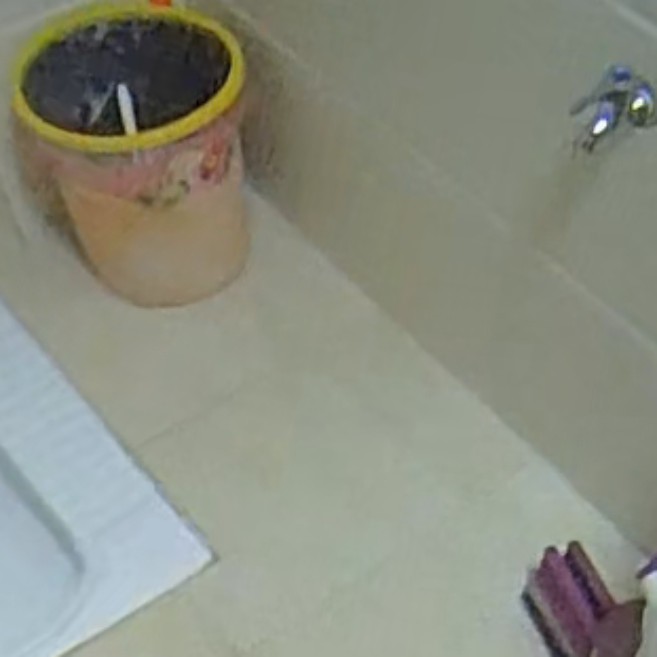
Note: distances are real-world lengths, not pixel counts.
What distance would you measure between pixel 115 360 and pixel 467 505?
47.8 cm

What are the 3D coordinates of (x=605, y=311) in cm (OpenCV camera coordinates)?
(27.4, -1.7, 118.3)

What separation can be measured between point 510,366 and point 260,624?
15.07 inches

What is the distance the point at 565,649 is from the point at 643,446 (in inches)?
10.21

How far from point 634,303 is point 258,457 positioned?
47.5 cm

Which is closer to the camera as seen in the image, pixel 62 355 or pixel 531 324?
pixel 531 324

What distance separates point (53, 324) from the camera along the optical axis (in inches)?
61.21

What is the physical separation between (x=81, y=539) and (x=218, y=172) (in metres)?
0.451

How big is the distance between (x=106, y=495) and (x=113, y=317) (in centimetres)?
26.9

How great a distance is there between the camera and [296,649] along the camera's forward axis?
1.217 metres

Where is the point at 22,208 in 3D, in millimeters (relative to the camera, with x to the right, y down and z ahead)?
(-374, -146, 1559)

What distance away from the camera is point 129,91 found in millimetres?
1449

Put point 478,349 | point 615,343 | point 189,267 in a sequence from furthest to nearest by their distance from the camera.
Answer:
point 189,267, point 478,349, point 615,343

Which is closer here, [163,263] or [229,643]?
[229,643]

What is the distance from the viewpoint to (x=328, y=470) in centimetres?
136.7

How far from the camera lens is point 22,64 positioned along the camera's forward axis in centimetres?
147.6

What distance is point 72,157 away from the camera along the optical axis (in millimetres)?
1357

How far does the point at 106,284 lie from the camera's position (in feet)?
5.051

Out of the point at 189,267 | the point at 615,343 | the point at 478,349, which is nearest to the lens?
the point at 615,343

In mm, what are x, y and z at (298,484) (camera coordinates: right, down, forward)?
(-33, 176, 1363)

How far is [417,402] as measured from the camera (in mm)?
1389

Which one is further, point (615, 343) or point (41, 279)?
point (41, 279)

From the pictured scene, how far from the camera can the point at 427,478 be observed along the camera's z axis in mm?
1349
